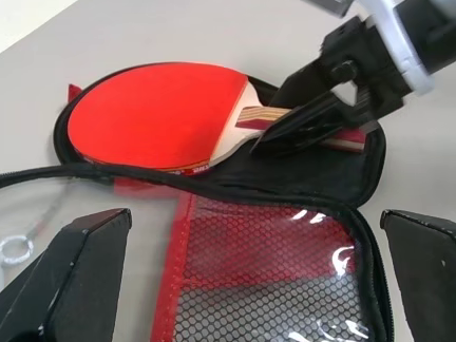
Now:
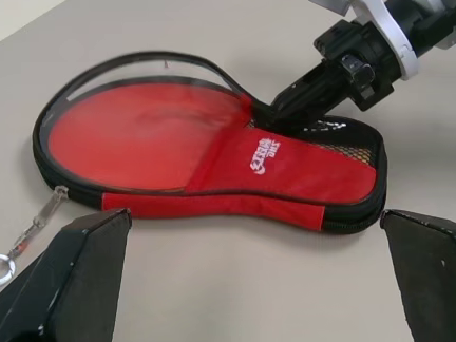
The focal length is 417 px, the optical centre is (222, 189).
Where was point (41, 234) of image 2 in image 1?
[58, 216]
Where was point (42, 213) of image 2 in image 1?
[59, 197]
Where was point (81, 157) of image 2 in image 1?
[95, 145]
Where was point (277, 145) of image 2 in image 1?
moved
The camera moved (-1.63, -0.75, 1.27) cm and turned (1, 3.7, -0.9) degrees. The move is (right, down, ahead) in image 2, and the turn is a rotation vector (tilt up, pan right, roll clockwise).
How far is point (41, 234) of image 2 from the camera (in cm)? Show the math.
In image 1: (58, 216)
Lens distortion: small
With the camera's turn undone = (58, 216) rotated by (-1, -3.7, 0.9) degrees = (25, 221)
Shift in x = 25 - 41 = -16 px
Pixels from centre = 25 - 222 = -197 px
Depth = (focal length * move right - pixels from centre * move ahead) / shift = (417 * (-1.63) - (-197) * 1.27) / (-16) = (-679.71 - (-250.19)) / (-16) = -429.52 / (-16) = 26.8 cm
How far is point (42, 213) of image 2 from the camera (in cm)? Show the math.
In image 1: (59, 197)
Lens distortion: small
With the camera's turn undone = (59, 197) rotated by (-1, -3.7, 0.9) degrees = (27, 202)
Shift in x = 27 - 42 = -15 px
Pixels from centre = 27 - 222 = -195 px
Depth = (focal length * move right - pixels from centre * move ahead) / shift = (417 * (-1.63) - (-195) * 1.27) / (-15) = (-679.71 - (-247.65)) / (-15) = -432.06 / (-15) = 28.8 cm
